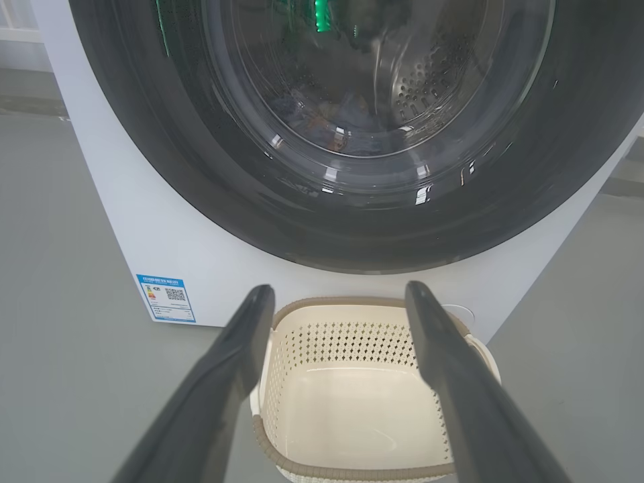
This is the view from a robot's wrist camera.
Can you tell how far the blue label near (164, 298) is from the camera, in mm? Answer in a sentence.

The distance between the lens and the blue label near (164, 298) is 521 millimeters.

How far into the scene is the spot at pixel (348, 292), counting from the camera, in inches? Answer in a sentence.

The spot at pixel (348, 292) lies at roughly 19.3 inches from the camera.

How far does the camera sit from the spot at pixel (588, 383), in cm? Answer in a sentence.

In this image, the depth of the spot at pixel (588, 383) is roughly 54.6 centimeters.

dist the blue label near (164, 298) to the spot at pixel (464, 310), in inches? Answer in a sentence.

Between the blue label near (164, 298) and the spot at pixel (464, 310), the distance is 18.2 inches.

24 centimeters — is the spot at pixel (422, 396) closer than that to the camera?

no

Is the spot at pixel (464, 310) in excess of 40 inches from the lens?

no

